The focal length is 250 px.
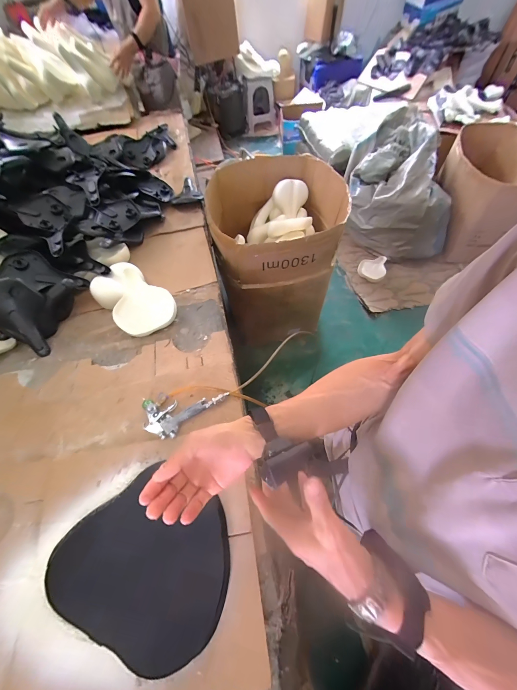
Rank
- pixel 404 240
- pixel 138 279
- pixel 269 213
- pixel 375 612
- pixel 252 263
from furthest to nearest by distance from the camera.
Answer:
1. pixel 404 240
2. pixel 269 213
3. pixel 252 263
4. pixel 138 279
5. pixel 375 612

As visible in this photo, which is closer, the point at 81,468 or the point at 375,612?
the point at 375,612

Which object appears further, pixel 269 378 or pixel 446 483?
pixel 269 378

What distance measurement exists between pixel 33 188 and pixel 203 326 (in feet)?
3.399

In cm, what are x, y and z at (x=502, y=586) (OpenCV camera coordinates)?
(22.3, 22.1, 23.1)

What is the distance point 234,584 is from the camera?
575 mm

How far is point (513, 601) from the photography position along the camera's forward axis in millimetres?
224

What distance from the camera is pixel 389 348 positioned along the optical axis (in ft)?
5.687

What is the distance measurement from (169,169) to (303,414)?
1.662 metres

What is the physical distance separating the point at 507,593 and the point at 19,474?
93.5cm

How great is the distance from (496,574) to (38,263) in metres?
1.294

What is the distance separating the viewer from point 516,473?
0.655 feet

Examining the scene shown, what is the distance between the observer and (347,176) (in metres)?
1.913

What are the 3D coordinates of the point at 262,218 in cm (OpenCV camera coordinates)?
(2.6, -78.9, 158.0)

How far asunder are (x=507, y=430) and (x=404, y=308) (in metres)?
1.880

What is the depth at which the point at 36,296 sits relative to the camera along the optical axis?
33.47 inches

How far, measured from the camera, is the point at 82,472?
25.30 inches

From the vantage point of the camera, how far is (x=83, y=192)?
1129 mm

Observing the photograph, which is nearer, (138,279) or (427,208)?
(138,279)

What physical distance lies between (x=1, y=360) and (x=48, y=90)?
1.961 metres

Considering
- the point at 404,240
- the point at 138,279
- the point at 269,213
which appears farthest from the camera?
the point at 404,240

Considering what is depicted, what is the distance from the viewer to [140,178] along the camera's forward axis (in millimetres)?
1281

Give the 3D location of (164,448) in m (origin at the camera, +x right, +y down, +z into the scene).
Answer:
(-0.243, 0.268, 0.651)
